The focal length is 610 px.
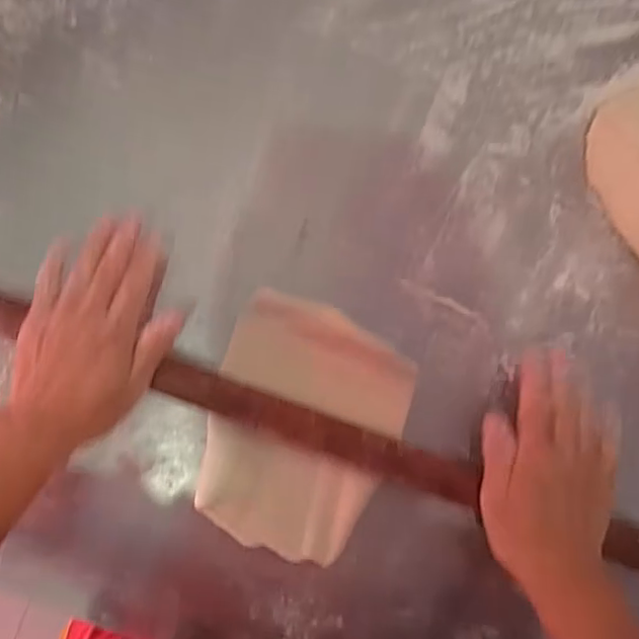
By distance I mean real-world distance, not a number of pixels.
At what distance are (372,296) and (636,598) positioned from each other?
31.9cm

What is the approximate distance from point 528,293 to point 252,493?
27.0cm

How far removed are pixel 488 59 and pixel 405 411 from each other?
300mm

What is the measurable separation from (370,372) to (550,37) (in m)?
0.323

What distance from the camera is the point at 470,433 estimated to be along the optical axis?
0.484 m

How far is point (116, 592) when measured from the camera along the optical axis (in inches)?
16.74

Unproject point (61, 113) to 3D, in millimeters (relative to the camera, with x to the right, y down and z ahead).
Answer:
(-207, -162, 466)

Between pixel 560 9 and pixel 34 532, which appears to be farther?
pixel 560 9

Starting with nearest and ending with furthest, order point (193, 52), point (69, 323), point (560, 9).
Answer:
point (69, 323), point (193, 52), point (560, 9)

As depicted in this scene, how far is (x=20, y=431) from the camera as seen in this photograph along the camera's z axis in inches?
13.35

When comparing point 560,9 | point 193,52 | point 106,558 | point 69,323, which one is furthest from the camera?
point 560,9

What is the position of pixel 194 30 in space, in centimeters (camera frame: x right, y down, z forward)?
(-10.4, -23.5, 49.3)

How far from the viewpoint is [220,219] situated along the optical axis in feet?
1.572

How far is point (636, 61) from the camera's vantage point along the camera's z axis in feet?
1.801

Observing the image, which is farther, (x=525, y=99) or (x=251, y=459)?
(x=525, y=99)

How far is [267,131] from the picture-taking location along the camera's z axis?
0.493m

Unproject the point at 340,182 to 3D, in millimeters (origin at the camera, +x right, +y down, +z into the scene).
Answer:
(14, -109, 496)

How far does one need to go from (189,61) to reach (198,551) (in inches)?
15.17

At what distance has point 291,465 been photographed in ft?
1.466

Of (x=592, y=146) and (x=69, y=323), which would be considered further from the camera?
(x=592, y=146)

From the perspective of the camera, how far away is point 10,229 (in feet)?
1.465

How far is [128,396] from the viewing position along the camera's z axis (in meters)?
0.384

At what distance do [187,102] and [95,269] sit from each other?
17.2cm
